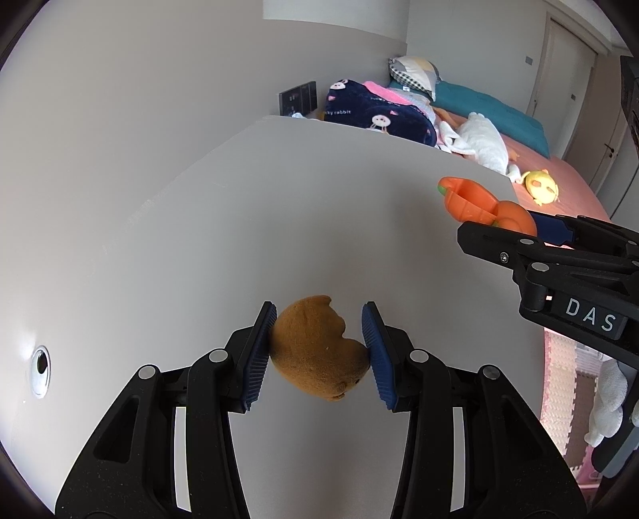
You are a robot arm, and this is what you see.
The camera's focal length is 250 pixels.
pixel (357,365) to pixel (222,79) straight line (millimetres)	421
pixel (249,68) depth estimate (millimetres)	335
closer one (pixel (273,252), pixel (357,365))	pixel (357,365)
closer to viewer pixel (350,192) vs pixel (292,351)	pixel (292,351)
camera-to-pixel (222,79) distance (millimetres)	297
